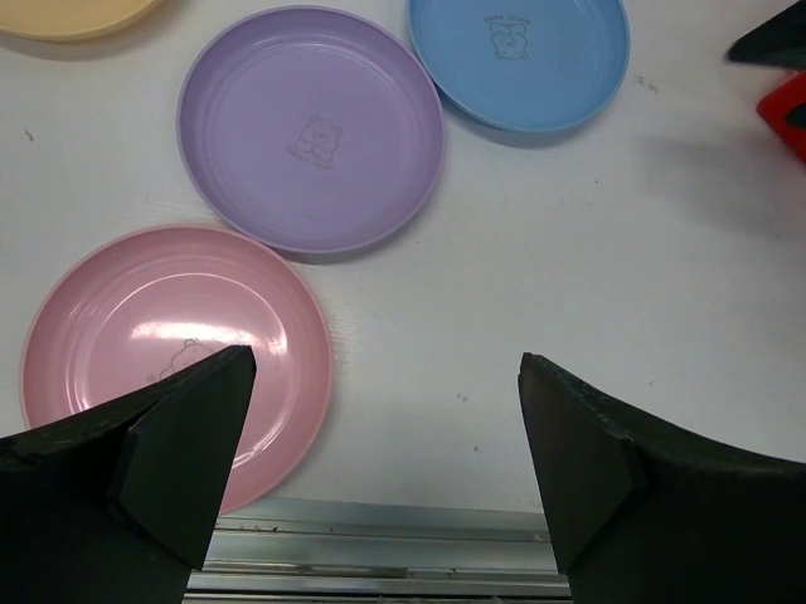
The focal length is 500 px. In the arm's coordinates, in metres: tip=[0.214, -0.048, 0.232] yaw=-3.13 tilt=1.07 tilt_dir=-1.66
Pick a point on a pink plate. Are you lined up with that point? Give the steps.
Pink plate: at (169, 295)
Where the gripper would land if lowered vertically: (340, 380)
Gap right in the picture ≈ -0.124 m
Gap up in the picture ≈ 0.057 m
Picture right, in the arm's axes = (cos(yaw), sin(yaw)) = (cos(-3.13), sin(-3.13)) = (-1.000, -0.012)
Picture up, in the arm's axes = (-sin(yaw), cos(yaw)) = (0.012, -1.000)
Move = gap right × picture right + gap up × picture up = -0.124 × (-1.000, -0.012) + 0.057 × (0.012, -1.000) = (0.125, -0.056) m
New position = tip + move = (0.214, -0.048) + (0.125, -0.056) = (0.339, -0.104) m
Length of the move = √(0.125² + (-0.056)²) = 0.137 m
Lined up (within 0.02 m)? 0.137 ≥ 0.02, so no
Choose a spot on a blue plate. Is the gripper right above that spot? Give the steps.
Blue plate: at (530, 66)
Where the gripper would land if lowered vertically: (340, 380)
Gap right in the picture ≈ 0.156 m
Gap up in the picture ≈ 0.277 m
Picture right, in the arm's axes = (cos(yaw), sin(yaw)) = (cos(-3.13), sin(-3.13)) = (-1.000, -0.012)
Picture up, in the arm's axes = (-sin(yaw), cos(yaw)) = (0.012, -1.000)
Move = gap right × picture right + gap up × picture up = 0.156 × (-1.000, -0.012) + 0.277 × (0.012, -1.000) = (-0.153, -0.279) m
New position = tip + move = (0.214, -0.048) + (-0.153, -0.279) = (0.061, -0.327) m
Length of the move = √((-0.153)² + (-0.279)²) = 0.318 m
Lined up (within 0.02 m)? 0.318 ≥ 0.02, so no
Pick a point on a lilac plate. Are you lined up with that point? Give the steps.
Lilac plate: at (311, 126)
Where the gripper would land if lowered vertically: (340, 380)
Gap right in the picture ≈ -0.031 m
Gap up in the picture ≈ 0.199 m
Picture right, in the arm's axes = (cos(yaw), sin(yaw)) = (cos(-3.13), sin(-3.13)) = (-1.000, -0.012)
Picture up, in the arm's axes = (-sin(yaw), cos(yaw)) = (0.012, -1.000)
Move = gap right × picture right + gap up × picture up = -0.031 × (-1.000, -0.012) + 0.199 × (0.012, -1.000) = (0.033, -0.199) m
New position = tip + move = (0.214, -0.048) + (0.033, -0.199) = (0.247, -0.247) m
Length of the move = √(0.033² + (-0.199)²) = 0.202 m
Lined up (within 0.02 m)? 0.202 ≥ 0.02, so no
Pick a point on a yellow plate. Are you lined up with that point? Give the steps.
Yellow plate: at (43, 22)
Where the gripper would land if lowered vertically: (340, 380)
Gap right in the picture ≈ -0.227 m
Gap up in the picture ≈ 0.256 m
Picture right, in the arm's axes = (cos(yaw), sin(yaw)) = (cos(-3.13), sin(-3.13)) = (-1.000, -0.012)
Picture up, in the arm's axes = (-sin(yaw), cos(yaw)) = (0.012, -1.000)
Move = gap right × picture right + gap up × picture up = -0.227 × (-1.000, -0.012) + 0.256 × (0.012, -1.000) = (0.230, -0.253) m
New position = tip + move = (0.214, -0.048) + (0.230, -0.253) = (0.444, -0.301) m
Length of the move = √(0.230² + (-0.253)²) = 0.342 m
Lined up (within 0.02 m)? 0.342 ≥ 0.02, so no
